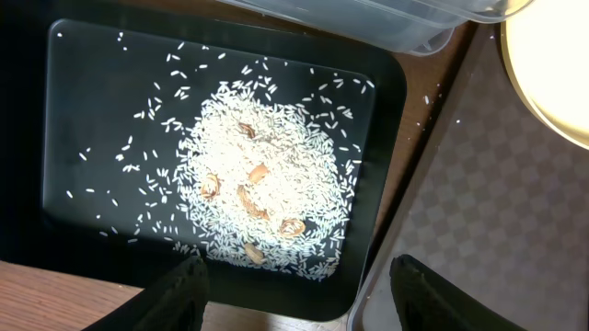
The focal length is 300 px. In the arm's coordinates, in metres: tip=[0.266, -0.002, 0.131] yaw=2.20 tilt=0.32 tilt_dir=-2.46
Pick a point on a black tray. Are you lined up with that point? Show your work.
Black tray: at (40, 244)
Going straight down, the gripper lands at: (298, 185)
Error right in the picture: about -0.206 m
Error up in the picture: about -0.050 m
Picture right, in the arm's axes = (cos(yaw), sin(yaw)) = (cos(2.20), sin(2.20)) = (-0.589, 0.808)
Picture up, in the arm's axes = (-sin(yaw), cos(yaw)) = (-0.808, -0.589)
Move = error right * picture right + error up * picture up = -0.206 * (-0.589, 0.808) + (-0.050) * (-0.808, -0.589) = (0.162, -0.137) m
Target = tip + move = (0.266, -0.002) + (0.162, -0.137) = (0.428, -0.139) m
Distance to move = sqrt(0.162^2 + (-0.137)^2) = 0.212 m
Lined up (within 0.02 m)? 0.212 >= 0.02, so no
